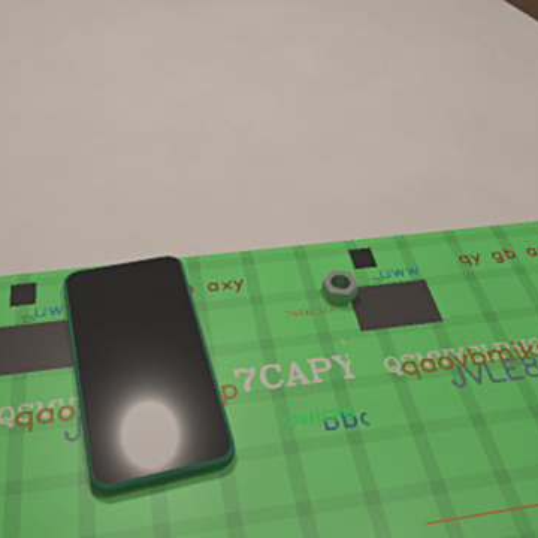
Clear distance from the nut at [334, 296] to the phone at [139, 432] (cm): 8
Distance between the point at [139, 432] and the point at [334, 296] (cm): 14
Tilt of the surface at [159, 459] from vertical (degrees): 90
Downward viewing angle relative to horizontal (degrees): 46
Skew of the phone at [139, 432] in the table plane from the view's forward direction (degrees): 18
